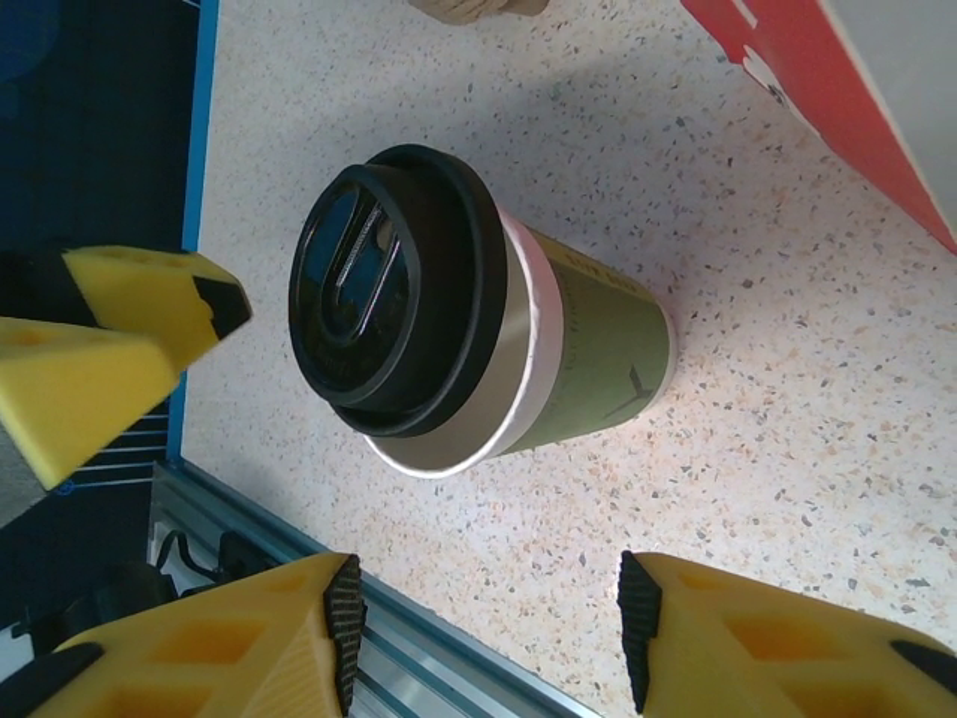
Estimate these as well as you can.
### If the image were flipped top-to-bottom, would the black lid at 392,292 lie to the right or left of the olive paper cup at 591,367?
A) left
B) right
A)

### If the olive paper cup at 591,367 slid into the black lid at 392,292, which way would the black lid at 392,292 get knocked from the camera's view, left or right?
A) right
B) left
B)

